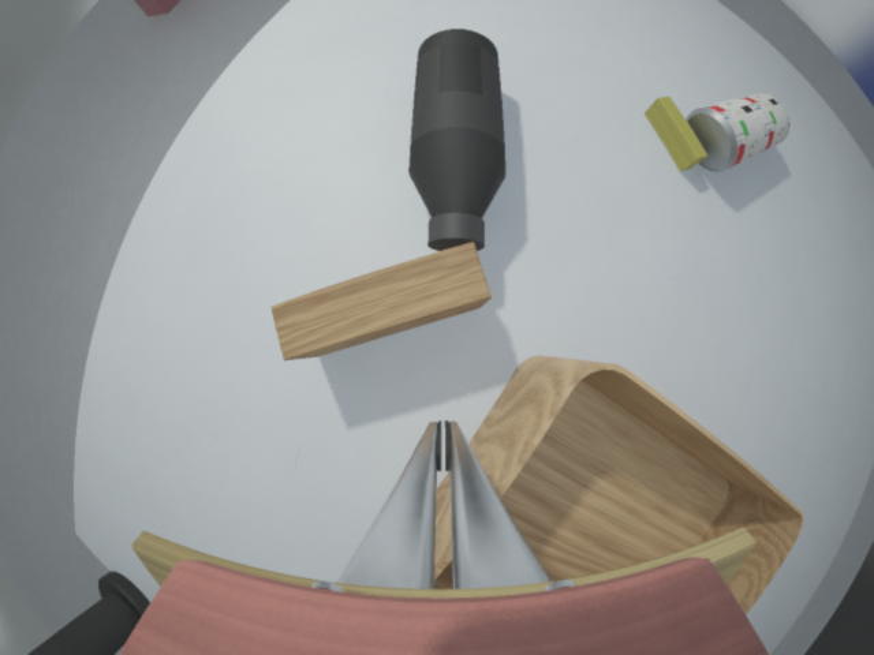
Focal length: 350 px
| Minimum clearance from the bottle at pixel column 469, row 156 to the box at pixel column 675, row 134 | 126 millimeters |
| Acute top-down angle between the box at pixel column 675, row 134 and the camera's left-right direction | 66 degrees |
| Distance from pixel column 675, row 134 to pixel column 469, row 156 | 179 millimeters |
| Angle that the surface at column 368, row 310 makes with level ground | 0 degrees |
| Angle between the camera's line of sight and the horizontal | 88 degrees |
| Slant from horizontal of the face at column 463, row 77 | 4 degrees |
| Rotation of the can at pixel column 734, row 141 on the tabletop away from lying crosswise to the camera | 28 degrees |
